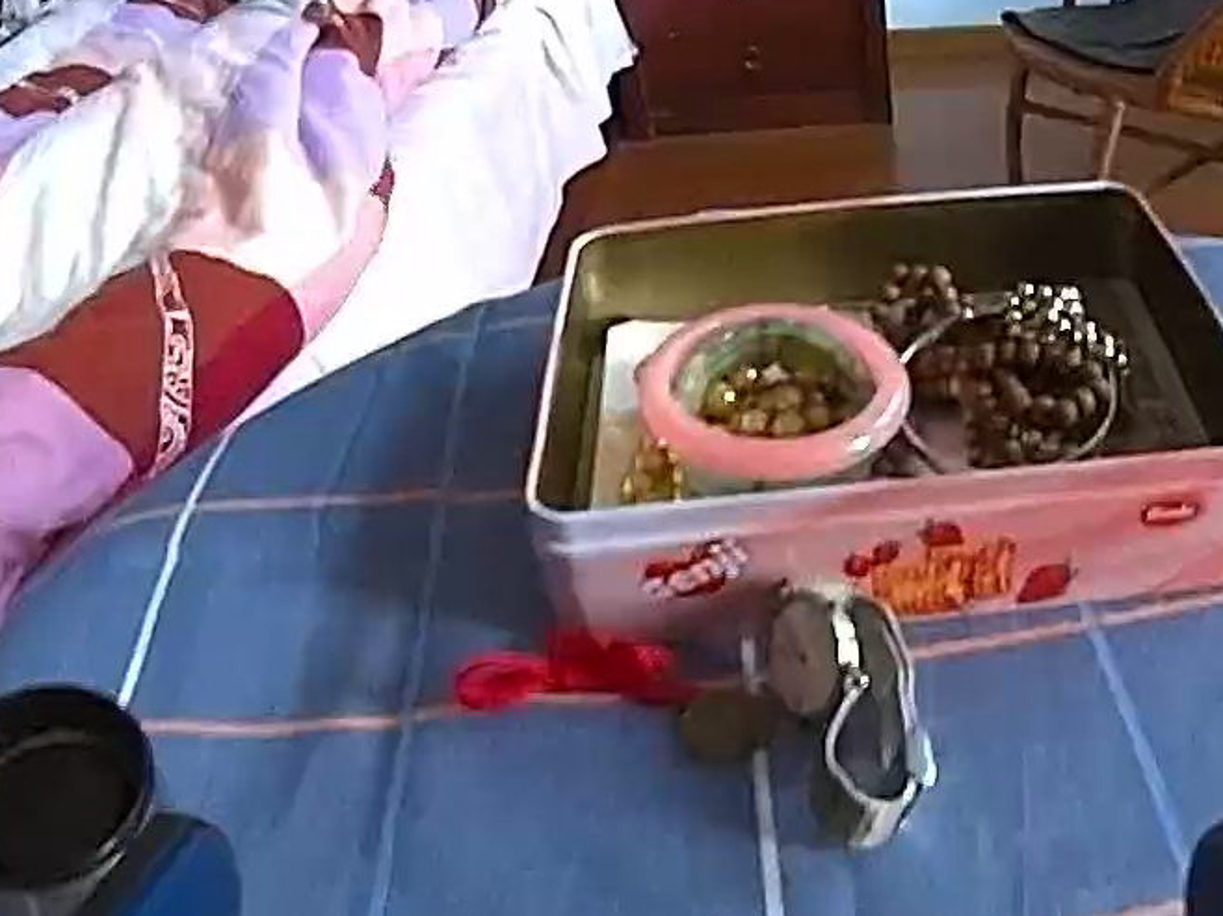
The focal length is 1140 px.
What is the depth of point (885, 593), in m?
0.293
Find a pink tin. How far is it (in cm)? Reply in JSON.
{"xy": [1175, 511], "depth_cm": 27.4}
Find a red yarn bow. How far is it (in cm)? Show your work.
Location: (586, 662)
Endpoints: (455, 671), (673, 666)
Size in the image = sqrt((673 - 455)^2 + (671 - 666)^2) = 218 px
Actual size ≈ 5.8 cm
Depth = focal length * actual size / size in the image = 1140 * 5.8 / 218 = 30.3 cm
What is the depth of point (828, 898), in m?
0.236
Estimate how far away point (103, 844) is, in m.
0.233
